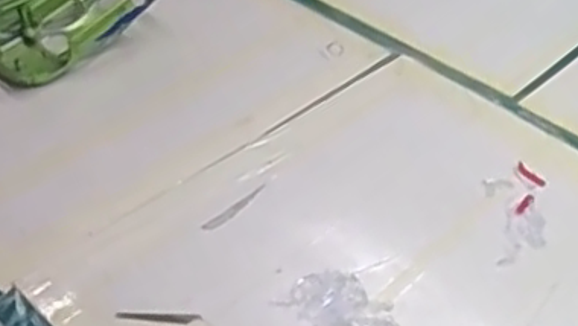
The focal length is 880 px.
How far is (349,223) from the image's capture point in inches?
19.04

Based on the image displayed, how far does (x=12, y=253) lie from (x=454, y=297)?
0.22 metres

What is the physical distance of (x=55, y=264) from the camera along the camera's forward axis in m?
0.44

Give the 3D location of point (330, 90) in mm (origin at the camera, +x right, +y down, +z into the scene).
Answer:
(27, -48, 579)

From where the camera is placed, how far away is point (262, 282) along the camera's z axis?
0.45 m

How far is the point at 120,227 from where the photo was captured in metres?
0.47

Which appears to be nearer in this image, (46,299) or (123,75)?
(46,299)

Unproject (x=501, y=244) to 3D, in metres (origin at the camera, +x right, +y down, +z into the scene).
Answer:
(0.114, 0.044, 0.485)

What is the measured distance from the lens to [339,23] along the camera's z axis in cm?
63.6

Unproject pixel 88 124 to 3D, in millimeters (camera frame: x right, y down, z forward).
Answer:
(-120, -23, 524)

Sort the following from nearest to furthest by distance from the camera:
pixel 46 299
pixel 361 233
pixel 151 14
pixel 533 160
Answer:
1. pixel 46 299
2. pixel 361 233
3. pixel 533 160
4. pixel 151 14

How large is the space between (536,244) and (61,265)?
0.829 ft

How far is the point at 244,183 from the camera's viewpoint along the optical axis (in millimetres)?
501

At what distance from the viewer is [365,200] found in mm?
503

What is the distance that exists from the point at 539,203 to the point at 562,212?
0.01m

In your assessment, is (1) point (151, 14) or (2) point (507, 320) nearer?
(2) point (507, 320)

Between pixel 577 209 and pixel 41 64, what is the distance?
0.34m

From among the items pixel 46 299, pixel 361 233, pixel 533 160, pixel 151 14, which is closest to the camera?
pixel 46 299

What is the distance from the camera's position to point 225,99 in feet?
1.85

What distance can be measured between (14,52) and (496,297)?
0.34 meters

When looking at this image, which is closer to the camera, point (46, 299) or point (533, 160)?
point (46, 299)

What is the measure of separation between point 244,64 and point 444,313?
0.23 m

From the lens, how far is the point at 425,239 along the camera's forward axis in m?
0.48
